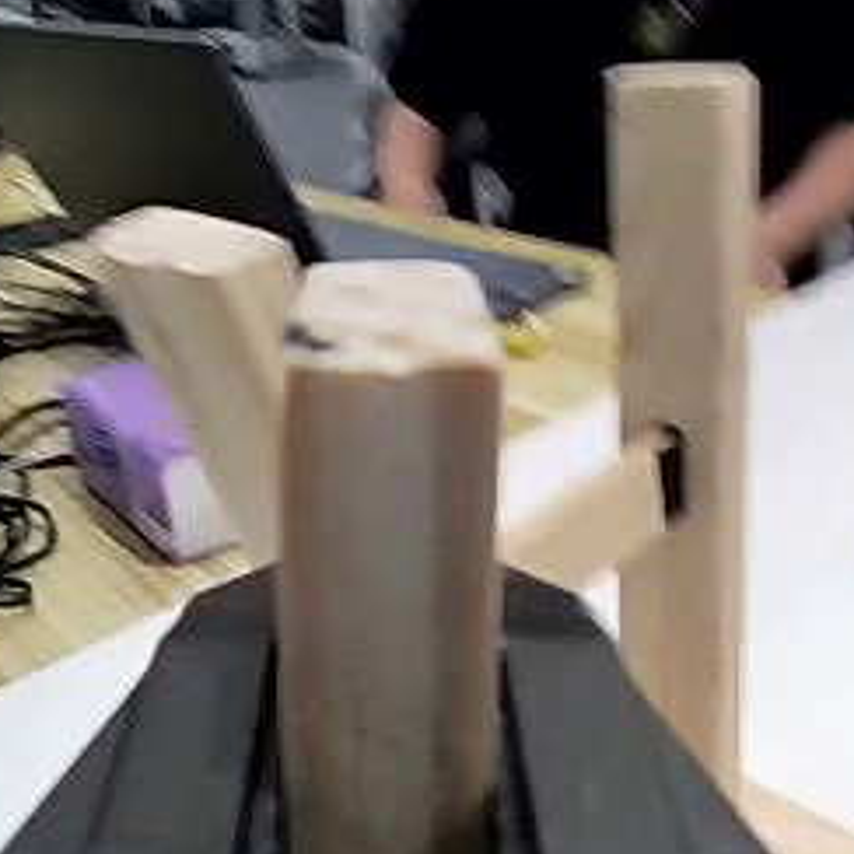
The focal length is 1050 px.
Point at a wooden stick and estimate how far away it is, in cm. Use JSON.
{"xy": [390, 341], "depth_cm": 6.1}
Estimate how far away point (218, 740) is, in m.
0.069
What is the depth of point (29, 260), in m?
1.031
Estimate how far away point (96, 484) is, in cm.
59.0
